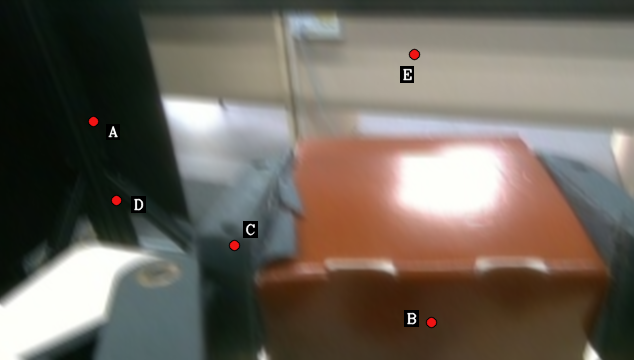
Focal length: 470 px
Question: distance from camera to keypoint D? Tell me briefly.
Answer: 1.47 meters or so.

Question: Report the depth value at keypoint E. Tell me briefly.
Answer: Roughly 1.39 meters.

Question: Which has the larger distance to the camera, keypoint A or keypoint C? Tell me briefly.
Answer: Keypoint A is farther.

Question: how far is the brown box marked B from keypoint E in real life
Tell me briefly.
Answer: Looks like 1.40 meters.

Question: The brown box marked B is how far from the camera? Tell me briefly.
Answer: 0.08 meters or so.

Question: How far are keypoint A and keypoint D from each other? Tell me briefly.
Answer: Just about 0.25 meters.

